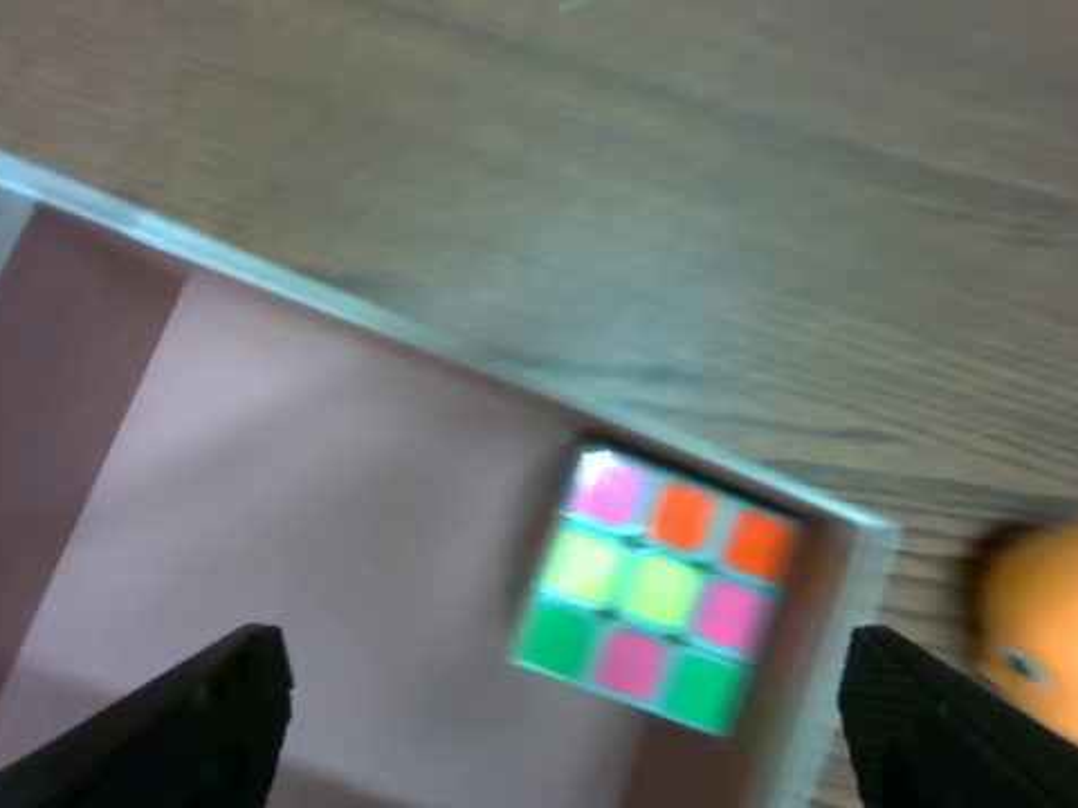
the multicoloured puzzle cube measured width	5.8 cm
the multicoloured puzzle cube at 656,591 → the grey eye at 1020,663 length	12.1 cm
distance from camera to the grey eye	21.1 cm
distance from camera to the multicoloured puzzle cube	17.7 cm
